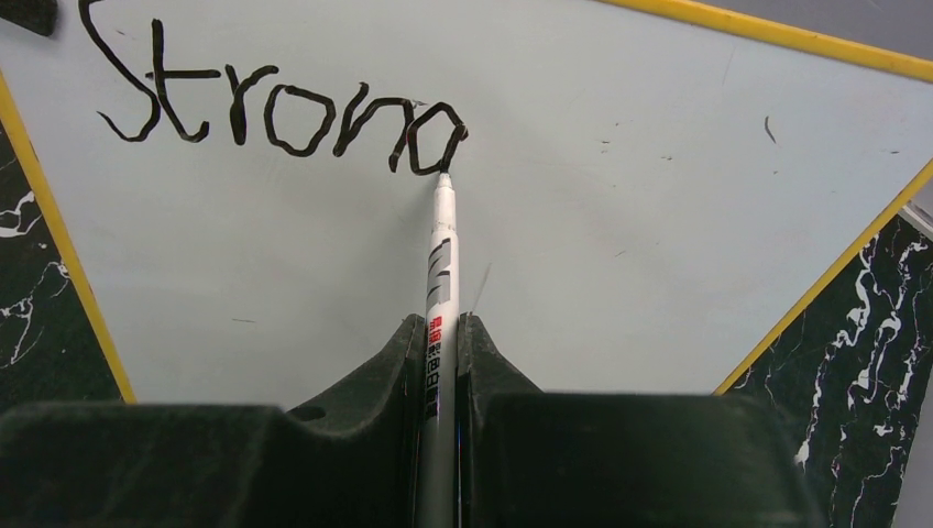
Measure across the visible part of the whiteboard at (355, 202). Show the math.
Real span ~ 33.5 cm
Opposite edges: (58, 202), (887, 202)
Span in pixels = 887 - 58 = 829 px
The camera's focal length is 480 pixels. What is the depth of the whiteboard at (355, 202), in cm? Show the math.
Distance = focal length * real span / span in pixels = 480 * 33.5 / 829 = 19.4 cm
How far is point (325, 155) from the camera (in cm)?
17.6
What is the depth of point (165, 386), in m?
0.261
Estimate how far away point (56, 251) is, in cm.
30.8
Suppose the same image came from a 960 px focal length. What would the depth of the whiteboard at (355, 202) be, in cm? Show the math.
Distance = focal length * real span / span in pixels = 960 * 33.5 / 829 = 38.8 cm
